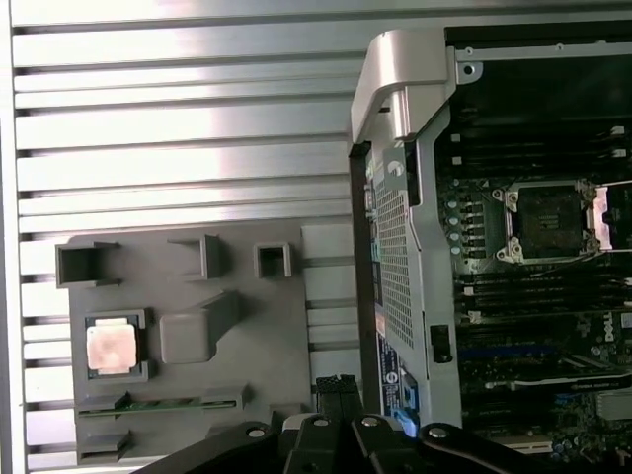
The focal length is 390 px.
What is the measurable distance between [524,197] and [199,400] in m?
0.346

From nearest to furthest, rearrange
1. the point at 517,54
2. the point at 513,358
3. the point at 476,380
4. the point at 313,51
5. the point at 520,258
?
the point at 517,54 → the point at 476,380 → the point at 513,358 → the point at 520,258 → the point at 313,51

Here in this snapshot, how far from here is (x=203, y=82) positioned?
1.233 feet

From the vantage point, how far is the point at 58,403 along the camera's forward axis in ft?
1.194

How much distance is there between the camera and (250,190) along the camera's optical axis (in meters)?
0.374

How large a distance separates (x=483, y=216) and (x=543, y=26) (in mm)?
178

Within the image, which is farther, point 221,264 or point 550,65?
point 221,264

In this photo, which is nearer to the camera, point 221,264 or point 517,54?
point 517,54

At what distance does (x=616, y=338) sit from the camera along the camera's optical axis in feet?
1.171

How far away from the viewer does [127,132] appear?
14.69 inches

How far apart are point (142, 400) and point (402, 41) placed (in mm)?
360

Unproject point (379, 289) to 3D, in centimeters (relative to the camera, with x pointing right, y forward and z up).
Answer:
(5.5, 33.0, -4.1)

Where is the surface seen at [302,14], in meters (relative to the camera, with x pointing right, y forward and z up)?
(-0.011, 0.380, 0.221)

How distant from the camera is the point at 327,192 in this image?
376 mm

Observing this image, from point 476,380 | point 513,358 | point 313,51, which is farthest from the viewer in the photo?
point 313,51

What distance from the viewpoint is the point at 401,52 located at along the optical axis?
20.7 centimetres

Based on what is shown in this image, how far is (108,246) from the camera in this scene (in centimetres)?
35.1

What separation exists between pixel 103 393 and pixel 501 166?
42.1 cm

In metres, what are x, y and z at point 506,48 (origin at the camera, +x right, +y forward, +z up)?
(0.103, 0.208, 0.103)

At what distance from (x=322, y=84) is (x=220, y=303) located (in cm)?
22.8

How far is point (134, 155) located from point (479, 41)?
1.013 ft

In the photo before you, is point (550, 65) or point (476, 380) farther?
point (476, 380)

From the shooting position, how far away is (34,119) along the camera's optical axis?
372 mm
